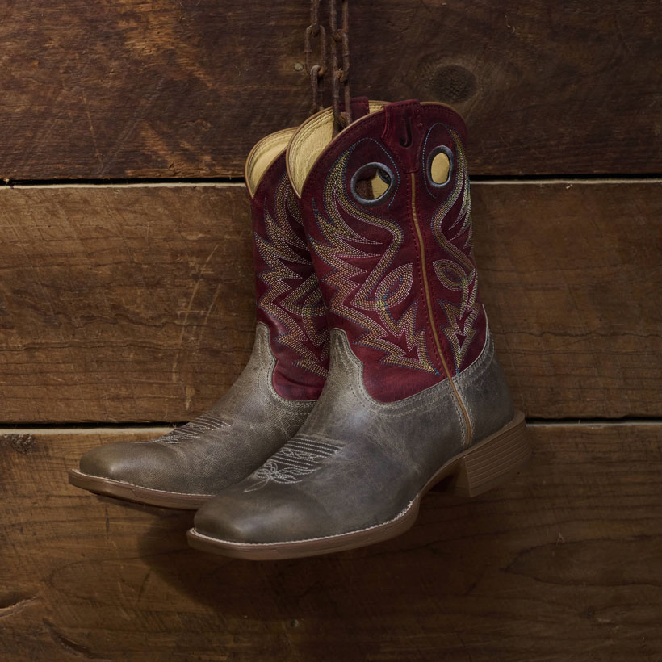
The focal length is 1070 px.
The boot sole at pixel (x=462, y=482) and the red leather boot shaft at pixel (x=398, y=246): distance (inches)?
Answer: ~8.0 inches.
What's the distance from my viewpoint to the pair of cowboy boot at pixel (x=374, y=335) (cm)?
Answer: ~86.7 centimetres.
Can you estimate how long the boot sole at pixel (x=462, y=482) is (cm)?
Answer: ~28.5 centimetres.
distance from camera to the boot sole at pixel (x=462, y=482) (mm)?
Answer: ~892 millimetres.
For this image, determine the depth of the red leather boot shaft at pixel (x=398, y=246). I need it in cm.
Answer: ~86.3 centimetres.
